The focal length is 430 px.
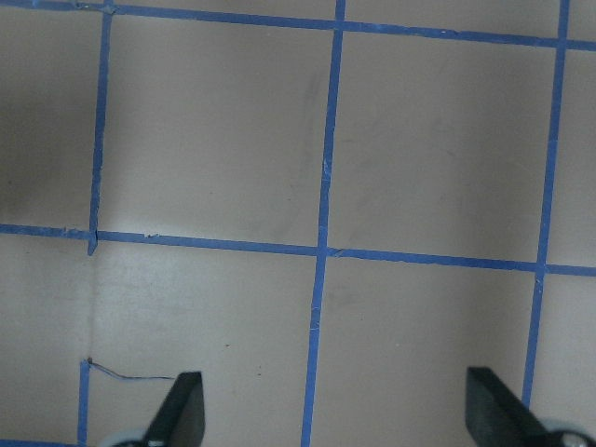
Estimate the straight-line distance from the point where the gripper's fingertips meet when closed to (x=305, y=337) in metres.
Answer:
0.32

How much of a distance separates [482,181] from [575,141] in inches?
4.24

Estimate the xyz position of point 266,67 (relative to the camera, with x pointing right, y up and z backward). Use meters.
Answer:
(-0.035, 0.165, -0.457)

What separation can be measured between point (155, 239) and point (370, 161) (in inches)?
9.62

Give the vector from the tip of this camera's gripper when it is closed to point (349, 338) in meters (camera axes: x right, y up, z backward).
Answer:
(0.042, -0.068, -0.312)

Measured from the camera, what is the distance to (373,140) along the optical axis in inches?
18.15

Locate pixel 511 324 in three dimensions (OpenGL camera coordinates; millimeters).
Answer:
(231, -110, -472)

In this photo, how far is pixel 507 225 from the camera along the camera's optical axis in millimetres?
466

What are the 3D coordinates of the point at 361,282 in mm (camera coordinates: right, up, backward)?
(67, -64, -469)

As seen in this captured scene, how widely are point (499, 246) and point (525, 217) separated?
4.2cm

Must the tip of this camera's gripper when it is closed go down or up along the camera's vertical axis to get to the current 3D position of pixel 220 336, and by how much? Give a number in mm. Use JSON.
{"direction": "down", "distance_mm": 65}

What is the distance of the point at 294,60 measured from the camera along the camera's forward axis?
1.498ft

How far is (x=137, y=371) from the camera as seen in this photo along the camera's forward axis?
1.553 ft

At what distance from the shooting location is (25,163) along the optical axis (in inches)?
18.17

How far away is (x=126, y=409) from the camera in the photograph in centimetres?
47.5

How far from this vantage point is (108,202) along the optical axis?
0.46 metres

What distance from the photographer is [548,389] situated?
0.48 meters

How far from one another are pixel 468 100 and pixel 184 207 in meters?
0.32

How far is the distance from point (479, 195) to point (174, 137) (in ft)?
1.08

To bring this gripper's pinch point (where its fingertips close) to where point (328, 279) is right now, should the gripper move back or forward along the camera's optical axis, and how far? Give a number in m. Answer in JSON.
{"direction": "forward", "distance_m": 0.308}

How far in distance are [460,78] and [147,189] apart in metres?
0.35

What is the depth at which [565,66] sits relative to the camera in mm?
458
